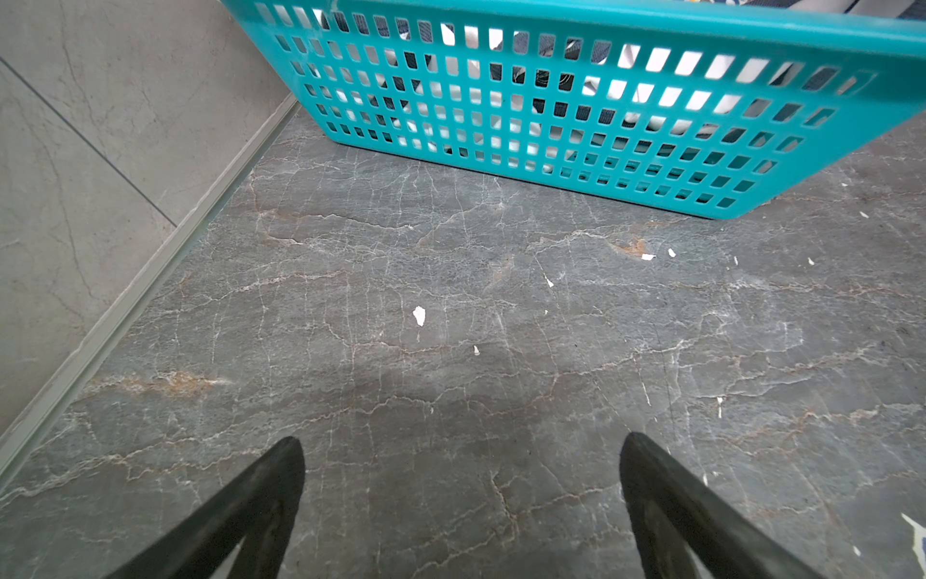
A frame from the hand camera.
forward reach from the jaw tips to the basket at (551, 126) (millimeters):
116
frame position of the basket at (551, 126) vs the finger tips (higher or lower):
higher
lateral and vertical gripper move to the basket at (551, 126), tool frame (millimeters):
right 47 / up 79
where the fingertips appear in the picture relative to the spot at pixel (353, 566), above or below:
above
